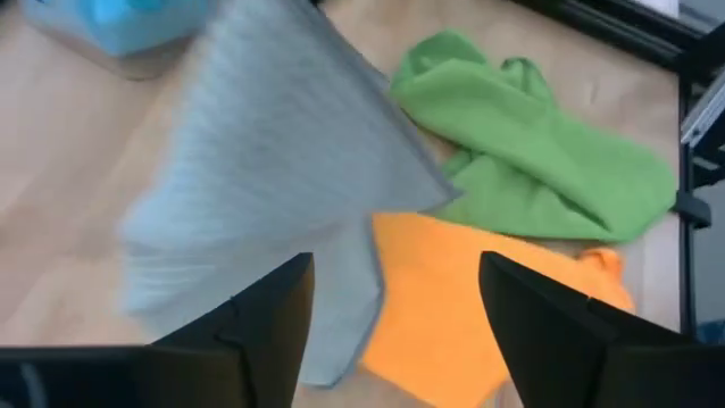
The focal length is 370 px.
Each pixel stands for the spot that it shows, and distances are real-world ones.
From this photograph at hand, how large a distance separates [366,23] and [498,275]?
39.2 cm

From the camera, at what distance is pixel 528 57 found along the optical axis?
448mm

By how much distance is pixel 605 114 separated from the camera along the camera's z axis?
44.4 cm

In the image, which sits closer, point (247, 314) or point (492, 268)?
point (247, 314)

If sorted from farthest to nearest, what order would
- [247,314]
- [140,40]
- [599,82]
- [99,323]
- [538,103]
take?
[599,82] → [538,103] → [140,40] → [99,323] → [247,314]

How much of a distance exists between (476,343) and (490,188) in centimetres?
14.8

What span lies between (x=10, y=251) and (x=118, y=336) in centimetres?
10.4

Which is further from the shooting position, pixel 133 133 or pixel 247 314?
pixel 133 133

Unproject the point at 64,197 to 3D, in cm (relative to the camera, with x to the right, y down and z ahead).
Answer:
(-24.0, -0.5, 29.5)

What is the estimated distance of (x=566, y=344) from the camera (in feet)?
0.222

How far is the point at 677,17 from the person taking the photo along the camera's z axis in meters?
0.505

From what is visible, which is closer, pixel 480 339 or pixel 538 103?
pixel 480 339

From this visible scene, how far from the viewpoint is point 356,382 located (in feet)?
0.954

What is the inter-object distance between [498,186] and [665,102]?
30.4cm

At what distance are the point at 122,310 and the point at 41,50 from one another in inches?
9.80

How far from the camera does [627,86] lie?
18.44 inches

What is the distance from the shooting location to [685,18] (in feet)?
1.651

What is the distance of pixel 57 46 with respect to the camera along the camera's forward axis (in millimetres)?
335

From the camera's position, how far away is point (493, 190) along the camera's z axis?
1.196 ft

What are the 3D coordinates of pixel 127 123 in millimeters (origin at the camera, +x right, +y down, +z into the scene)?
(-208, -71, 325)

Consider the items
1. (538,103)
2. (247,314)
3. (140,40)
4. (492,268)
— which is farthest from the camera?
(538,103)

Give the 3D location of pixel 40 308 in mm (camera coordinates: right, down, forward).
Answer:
(-235, 76, 267)
